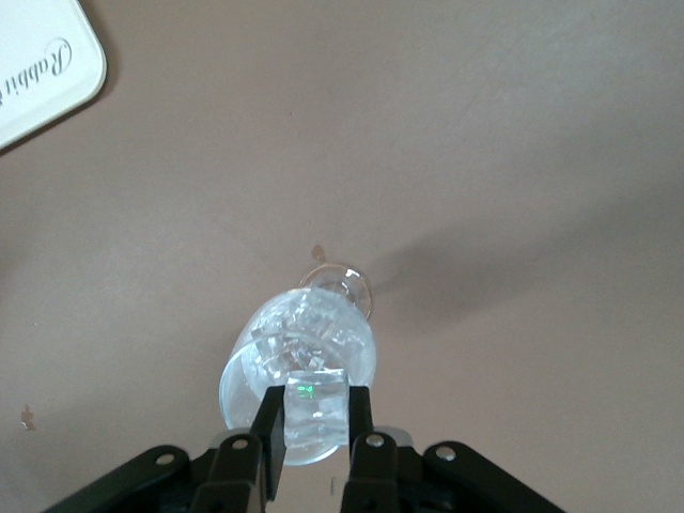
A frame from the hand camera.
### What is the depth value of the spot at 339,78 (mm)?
Roughly 354 millimetres.

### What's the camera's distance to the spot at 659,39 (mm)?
Its depth is about 330 millimetres.

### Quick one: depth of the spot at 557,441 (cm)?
I'd estimate 38 centimetres.

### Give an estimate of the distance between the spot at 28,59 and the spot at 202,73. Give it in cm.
About 16 centimetres, straight-line.

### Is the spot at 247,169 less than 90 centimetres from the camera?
yes

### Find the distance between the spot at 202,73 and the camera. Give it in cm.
36 centimetres, roughly.

